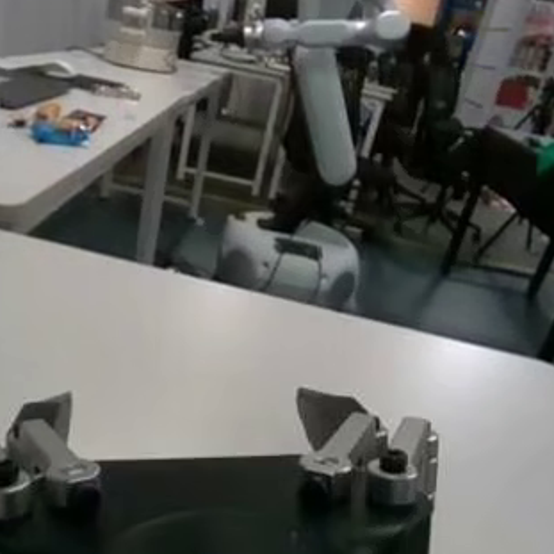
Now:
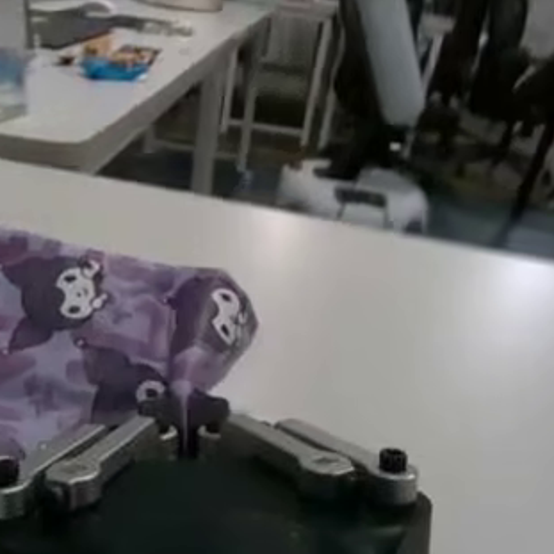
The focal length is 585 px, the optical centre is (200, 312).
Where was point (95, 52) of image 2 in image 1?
[45, 117]
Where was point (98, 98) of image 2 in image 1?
[42, 162]
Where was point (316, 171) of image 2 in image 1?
[259, 223]
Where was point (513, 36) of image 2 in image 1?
[446, 109]
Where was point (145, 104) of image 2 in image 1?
[82, 169]
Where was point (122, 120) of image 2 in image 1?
[59, 183]
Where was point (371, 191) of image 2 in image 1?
[308, 243]
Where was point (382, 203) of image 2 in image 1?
[317, 257]
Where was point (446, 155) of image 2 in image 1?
[386, 211]
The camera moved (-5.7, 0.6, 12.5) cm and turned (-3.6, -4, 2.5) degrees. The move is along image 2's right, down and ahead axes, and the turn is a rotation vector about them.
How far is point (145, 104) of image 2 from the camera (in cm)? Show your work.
Match in image 1: (82, 169)
Lens distortion: small
Corrected for the turn = (82, 169) rotated by (3.6, 4, -2.5) degrees = (115, 136)
Shift in y = 136 − 104 = 32 px
Pixels from centre = 136 − 312 = -176 px
Depth = (focal length × move down − pixels from centre × move ahead) / shift = (585 × 0.6 − (-176) × 12.5) / 32 = (351 − (-2200)) / 32 = 2551 / 32 = 79.7 cm
